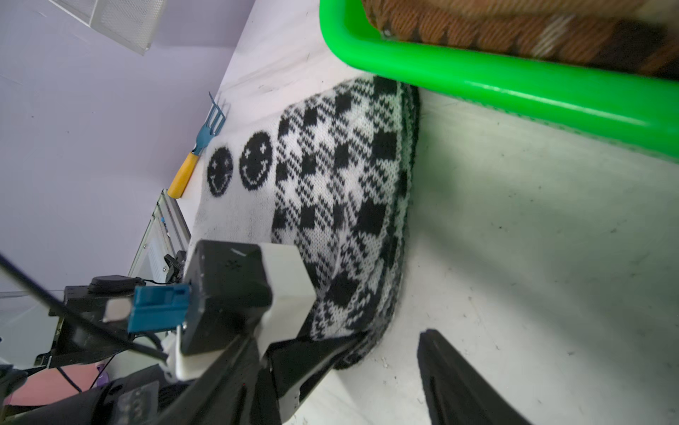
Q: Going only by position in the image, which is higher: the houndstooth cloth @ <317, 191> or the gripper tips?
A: The houndstooth cloth @ <317, 191>
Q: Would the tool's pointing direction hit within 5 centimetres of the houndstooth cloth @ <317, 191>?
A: Yes
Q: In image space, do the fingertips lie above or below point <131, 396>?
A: Above
